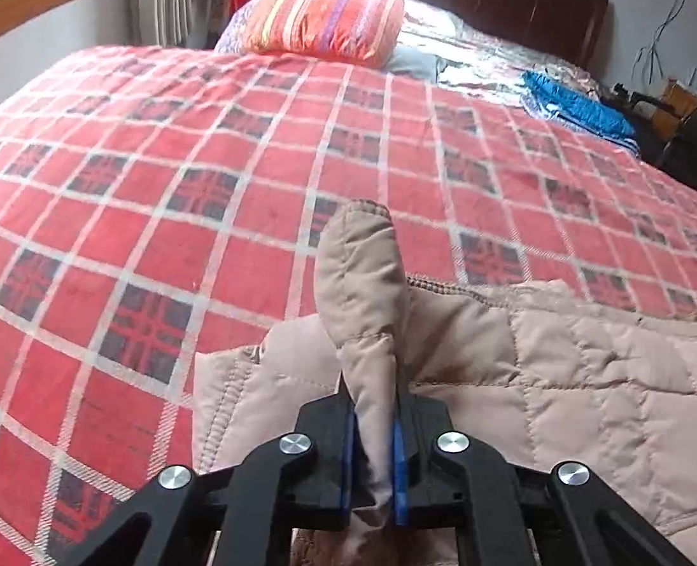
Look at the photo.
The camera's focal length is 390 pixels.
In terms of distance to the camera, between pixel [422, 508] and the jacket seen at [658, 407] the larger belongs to the jacket seen at [658, 407].
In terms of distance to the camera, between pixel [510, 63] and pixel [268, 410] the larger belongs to pixel [510, 63].
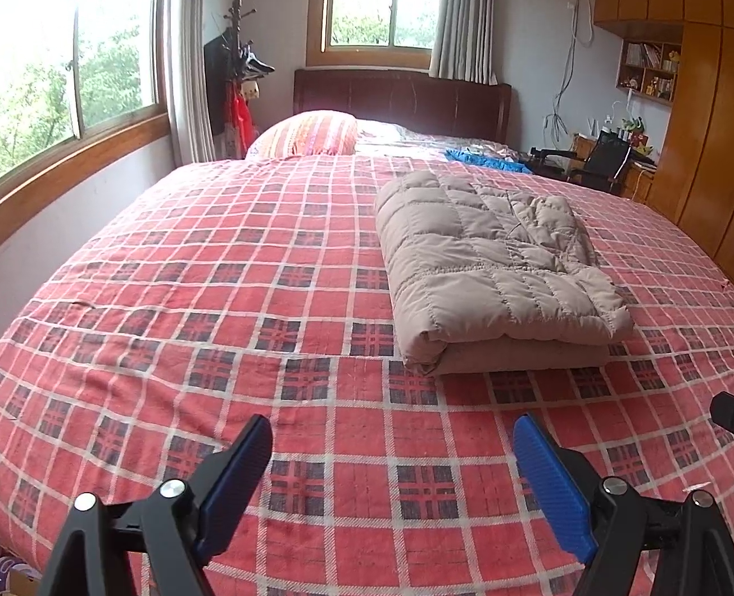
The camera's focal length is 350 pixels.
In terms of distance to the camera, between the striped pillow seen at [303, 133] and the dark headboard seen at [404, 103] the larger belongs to the dark headboard.
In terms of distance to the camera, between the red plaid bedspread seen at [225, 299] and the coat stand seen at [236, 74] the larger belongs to the coat stand.
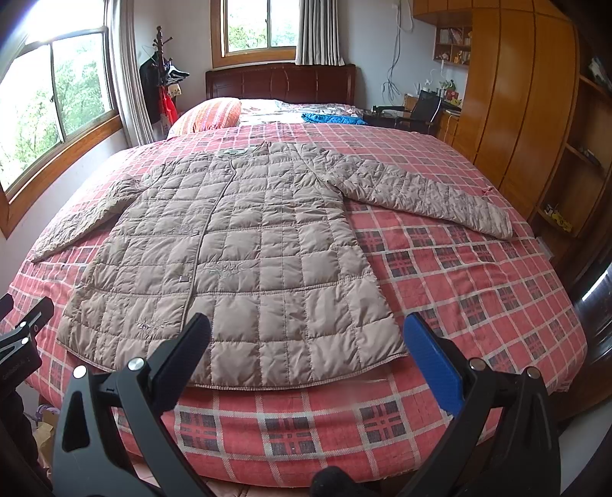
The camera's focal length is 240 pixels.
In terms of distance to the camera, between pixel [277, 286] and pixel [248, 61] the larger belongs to pixel [248, 61].
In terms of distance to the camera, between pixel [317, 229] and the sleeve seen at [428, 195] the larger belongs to the sleeve seen at [428, 195].
